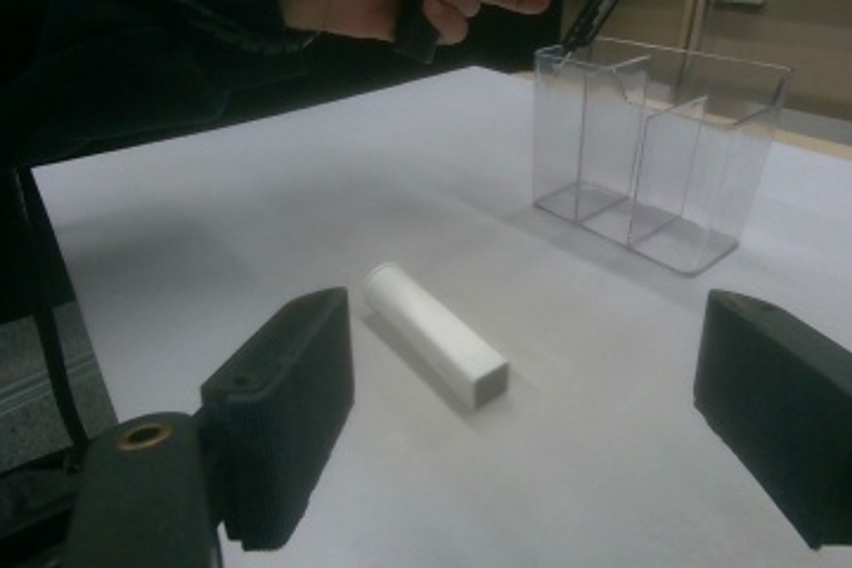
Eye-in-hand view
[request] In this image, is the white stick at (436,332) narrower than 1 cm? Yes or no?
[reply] No
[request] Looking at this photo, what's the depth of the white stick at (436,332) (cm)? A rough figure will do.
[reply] ~23 cm
